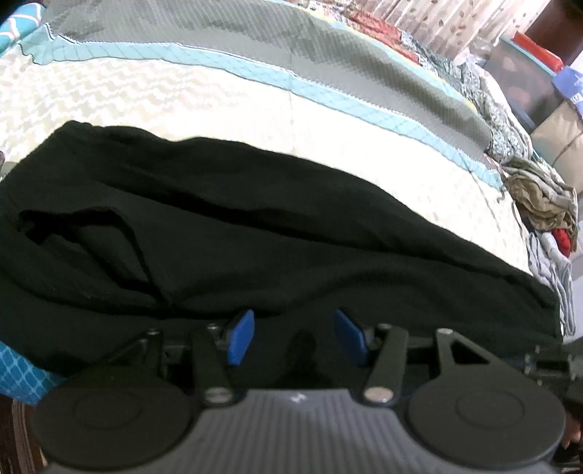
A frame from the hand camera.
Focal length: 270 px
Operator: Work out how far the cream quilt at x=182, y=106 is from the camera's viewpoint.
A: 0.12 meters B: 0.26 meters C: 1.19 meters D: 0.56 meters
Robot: B
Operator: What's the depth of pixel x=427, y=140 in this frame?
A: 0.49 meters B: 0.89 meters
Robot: A
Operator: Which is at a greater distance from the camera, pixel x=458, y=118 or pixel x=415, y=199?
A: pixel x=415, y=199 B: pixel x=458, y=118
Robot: B
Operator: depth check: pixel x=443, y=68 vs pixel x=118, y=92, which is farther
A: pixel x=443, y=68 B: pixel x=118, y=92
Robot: A
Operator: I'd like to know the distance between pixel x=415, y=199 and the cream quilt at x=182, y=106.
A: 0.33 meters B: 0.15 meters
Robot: A
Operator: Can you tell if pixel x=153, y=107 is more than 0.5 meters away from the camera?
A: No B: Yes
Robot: A
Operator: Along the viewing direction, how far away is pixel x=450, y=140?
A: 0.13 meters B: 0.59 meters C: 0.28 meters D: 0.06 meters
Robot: B
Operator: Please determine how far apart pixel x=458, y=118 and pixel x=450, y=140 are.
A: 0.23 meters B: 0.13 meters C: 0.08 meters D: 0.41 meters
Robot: B
